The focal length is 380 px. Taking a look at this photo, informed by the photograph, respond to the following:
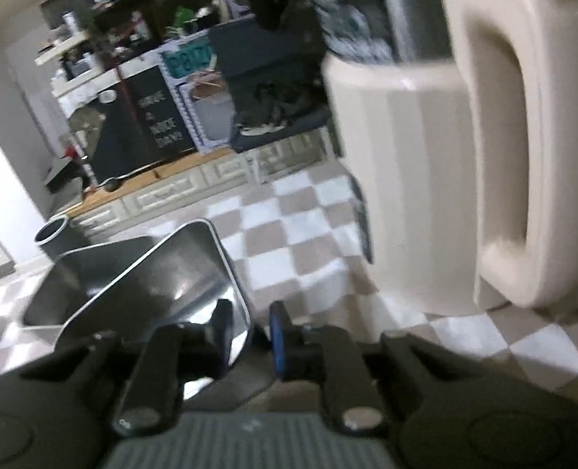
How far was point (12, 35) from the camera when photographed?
5.192ft

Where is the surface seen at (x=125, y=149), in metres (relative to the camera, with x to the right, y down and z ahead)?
(-0.878, -0.460, 1.855)

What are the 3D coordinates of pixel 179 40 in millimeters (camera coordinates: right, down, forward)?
(-501, -915, 1547)

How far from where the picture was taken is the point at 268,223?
0.388 meters

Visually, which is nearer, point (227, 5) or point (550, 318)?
point (550, 318)

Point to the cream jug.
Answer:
[469,132]

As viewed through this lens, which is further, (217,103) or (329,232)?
(217,103)

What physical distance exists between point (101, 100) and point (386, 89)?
6.317ft

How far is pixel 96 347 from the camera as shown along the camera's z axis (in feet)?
0.254

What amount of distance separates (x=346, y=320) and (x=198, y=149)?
178.3cm

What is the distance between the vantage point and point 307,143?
191.4cm

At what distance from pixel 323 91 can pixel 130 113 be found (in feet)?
3.251

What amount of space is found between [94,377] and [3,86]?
245.5 centimetres

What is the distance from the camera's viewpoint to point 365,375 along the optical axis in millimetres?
71

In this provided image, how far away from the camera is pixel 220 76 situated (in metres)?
1.621

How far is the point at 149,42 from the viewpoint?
161.2 centimetres

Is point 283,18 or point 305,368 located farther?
point 283,18

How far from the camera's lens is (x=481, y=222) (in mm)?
179
